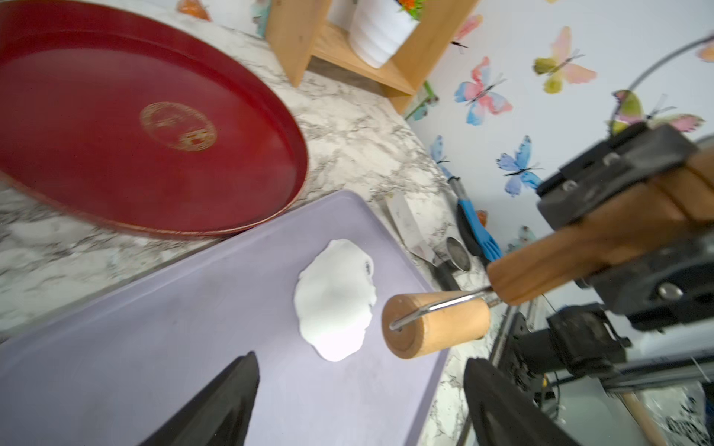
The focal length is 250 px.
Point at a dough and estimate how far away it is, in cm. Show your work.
Position in the image: (335, 296)
Endpoints: (319, 354), (350, 241)
Apparent size = √((350 - 319)² + (354 - 241)²) = 117 px
Physical size ≈ 14.4 cm
Depth = focal length × physical size / apparent size = 250 × 14.4 / 117 = 30.8 cm
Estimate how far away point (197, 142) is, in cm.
29.2
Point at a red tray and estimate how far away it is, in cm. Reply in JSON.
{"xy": [147, 136], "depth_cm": 26.0}
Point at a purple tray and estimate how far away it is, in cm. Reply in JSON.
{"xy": [105, 370], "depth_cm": 16.4}
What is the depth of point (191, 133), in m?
0.293
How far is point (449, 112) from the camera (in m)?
0.737
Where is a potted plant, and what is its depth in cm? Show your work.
Position in the image: (385, 20)
Endpoints: (349, 34), (410, 34)
Apparent size = 410 - 349 = 61 px
Physical size ≈ 12.7 cm
Depth = focal length × physical size / apparent size = 250 × 12.7 / 61 = 52.0 cm
